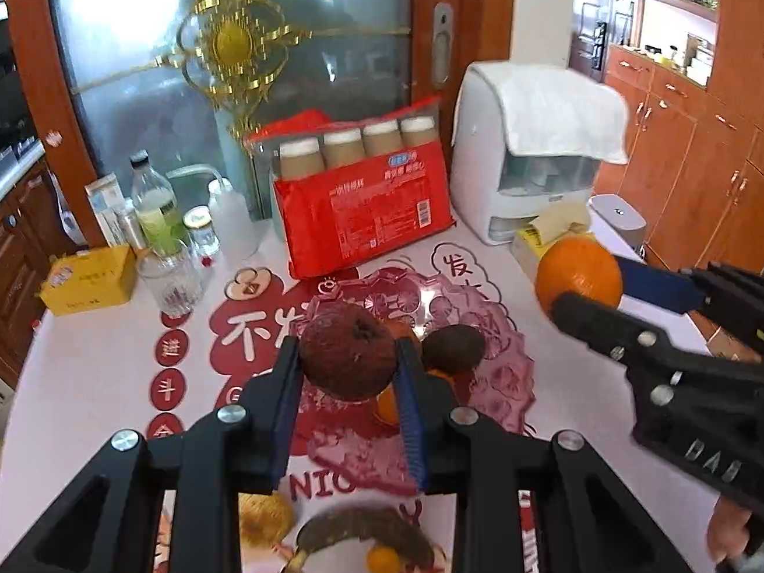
Q: What's the depth of the dark fruit @ (345, 347) in this frame?
A) 177 mm
B) 103 mm
C) 305 mm
D) 60 mm
A: B) 103 mm
Q: Can I get the width of the dark fruit @ (345, 347)?
A) 30 mm
B) 16 mm
C) 9 mm
A: A) 30 mm
